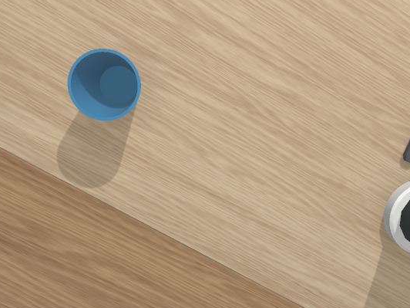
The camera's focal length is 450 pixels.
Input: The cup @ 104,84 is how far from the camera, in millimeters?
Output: That's 502 millimeters.
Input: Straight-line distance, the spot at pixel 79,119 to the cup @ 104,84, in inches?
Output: The distance is about 2 inches.
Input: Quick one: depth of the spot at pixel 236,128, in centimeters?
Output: Somewhere near 51 centimeters.
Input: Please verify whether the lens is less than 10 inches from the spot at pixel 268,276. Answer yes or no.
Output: No
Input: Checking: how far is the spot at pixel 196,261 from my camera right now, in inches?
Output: It's 59 inches away.
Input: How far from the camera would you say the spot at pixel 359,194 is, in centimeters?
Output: 53 centimeters.
